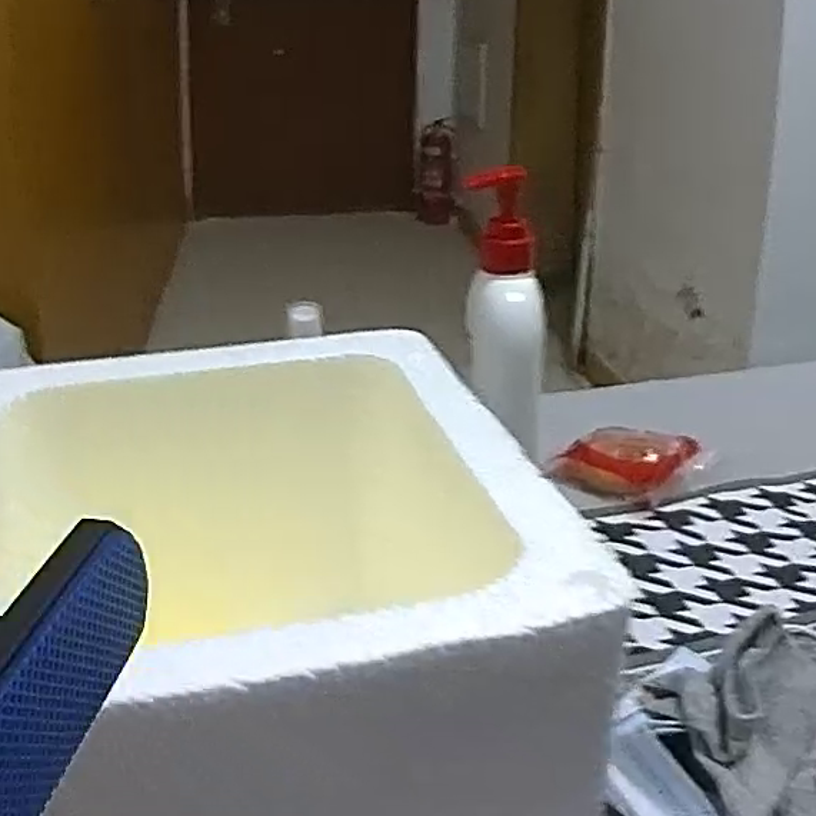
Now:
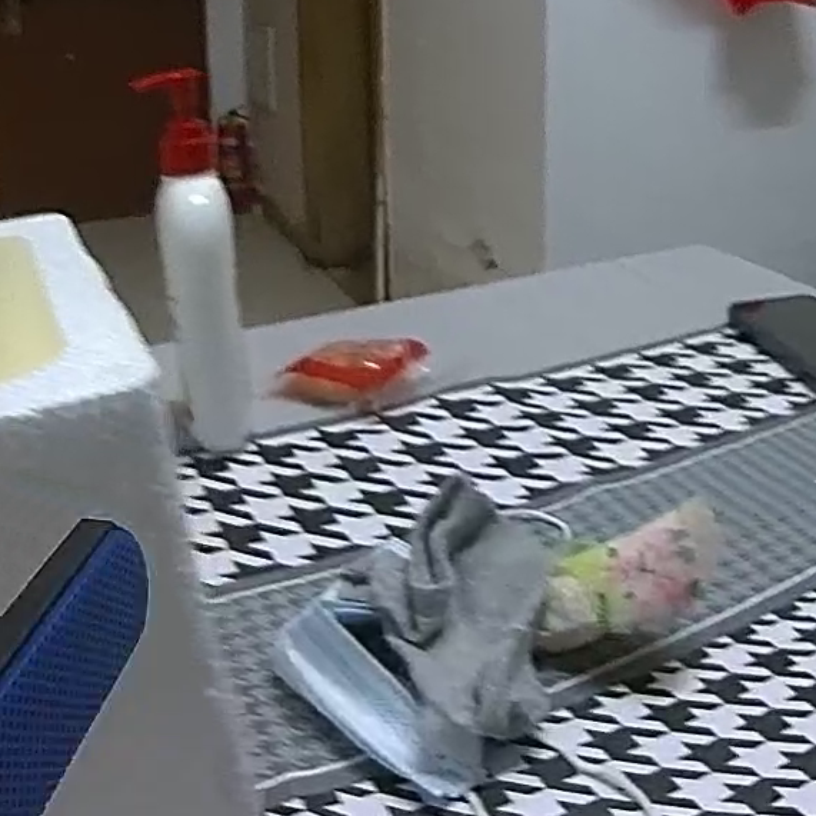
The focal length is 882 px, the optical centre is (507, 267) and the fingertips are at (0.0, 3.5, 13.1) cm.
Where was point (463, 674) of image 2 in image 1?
[767, 797]
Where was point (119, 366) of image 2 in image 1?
[585, 572]
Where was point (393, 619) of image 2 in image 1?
[704, 739]
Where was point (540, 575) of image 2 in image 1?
out of view
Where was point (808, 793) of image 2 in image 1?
out of view
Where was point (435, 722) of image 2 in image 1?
out of view
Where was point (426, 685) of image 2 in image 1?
[735, 805]
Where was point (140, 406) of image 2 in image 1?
[620, 620]
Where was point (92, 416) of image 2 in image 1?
[580, 632]
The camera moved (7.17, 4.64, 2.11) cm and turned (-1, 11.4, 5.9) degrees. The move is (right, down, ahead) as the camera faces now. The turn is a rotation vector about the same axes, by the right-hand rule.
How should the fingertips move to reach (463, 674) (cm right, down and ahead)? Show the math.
In image 1: (767, 797)
Lens distortion: too large to triangulate
Estimated depth: about 26.0 cm
Right of the camera: about -1.4 cm
Down from the camera: about 13.0 cm
From the fingertips = (right, down, depth) - fingertips = (-1.4, 13.0, 26.0) - (0.0, 3.5, 13.1) = (-1.4, 9.5, 12.9) cm
Between the fingers? no
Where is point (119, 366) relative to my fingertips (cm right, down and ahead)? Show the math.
In image 1: (585, 572)
Lens distortion: too large to triangulate
Estimated depth: about 17.4 cm
Right of the camera: about -8.3 cm
Down from the camera: about 2.1 cm
From the fingertips = (right, down, depth) - fingertips = (-8.3, 2.1, 17.4) - (0.0, 3.5, 13.1) = (-8.3, -1.4, 4.3) cm
Between the fingers? no
